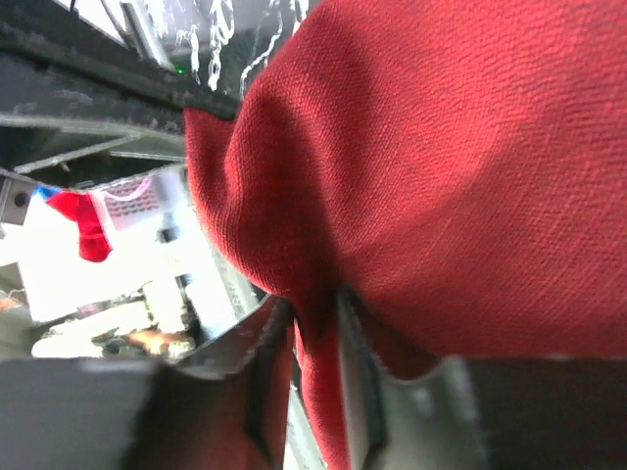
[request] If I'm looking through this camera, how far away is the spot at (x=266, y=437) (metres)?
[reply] 0.102 m.
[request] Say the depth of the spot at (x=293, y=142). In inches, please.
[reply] 4.3 in.
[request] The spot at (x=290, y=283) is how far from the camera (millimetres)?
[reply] 124 mm.
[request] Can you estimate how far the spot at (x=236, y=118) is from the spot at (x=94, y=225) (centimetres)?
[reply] 68.5 cm.
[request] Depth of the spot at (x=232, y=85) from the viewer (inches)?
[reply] 8.5 in.
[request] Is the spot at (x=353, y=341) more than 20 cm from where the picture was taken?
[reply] No.
